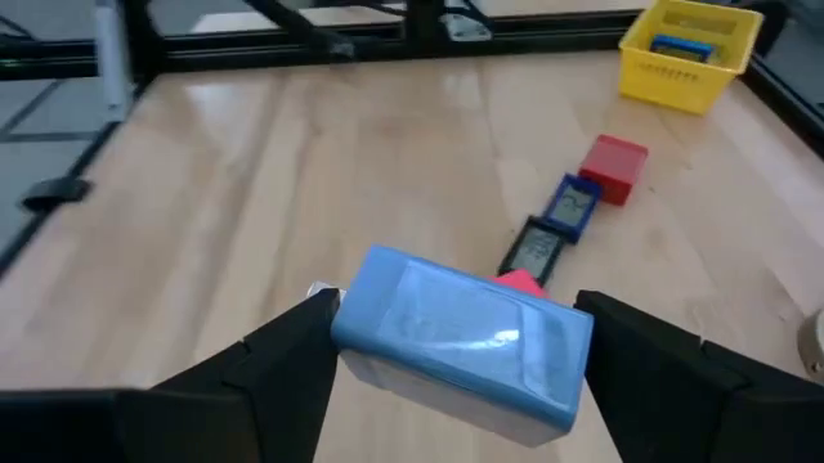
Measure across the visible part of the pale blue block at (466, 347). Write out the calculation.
Actual span ≈ 5.3 cm
Endpoints: (342, 303), (581, 388)
Span in the image = √((581 - 342)² + (388 - 303)²) = 254 px
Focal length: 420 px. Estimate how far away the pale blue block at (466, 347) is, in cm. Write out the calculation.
Distance from the camera = focal length · actual span / span in the image = 420 · 5.3 / 254 = 8.8 cm
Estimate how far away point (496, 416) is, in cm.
9.1
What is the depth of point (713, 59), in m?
0.476
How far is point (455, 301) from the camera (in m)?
0.092
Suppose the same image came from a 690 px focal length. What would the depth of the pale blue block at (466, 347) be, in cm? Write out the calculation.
Distance from the camera = focal length · actual span / span in the image = 690 · 5.3 / 254 = 14.4 cm
